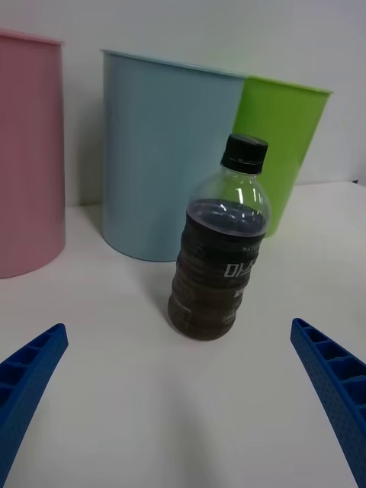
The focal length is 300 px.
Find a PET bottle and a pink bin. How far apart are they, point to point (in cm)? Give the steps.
PET bottle: pixel (220, 251), depth ≈ 22.8 cm
Pink bin: pixel (27, 152), depth ≈ 26.8 cm
Difference in the image plane ≈ 19.0 cm
Depth difference = 26.8 - 22.8 = 4.0 cm
Total distance = sqrt(difference in the image plane^2 + depth difference^2) = sqrt(19.0^2 + 4.0^2) = 19.4 cm
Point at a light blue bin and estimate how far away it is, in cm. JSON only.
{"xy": [168, 152], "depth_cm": 31.1}
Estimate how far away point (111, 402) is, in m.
0.218
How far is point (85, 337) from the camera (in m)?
0.267
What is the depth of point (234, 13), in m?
0.441
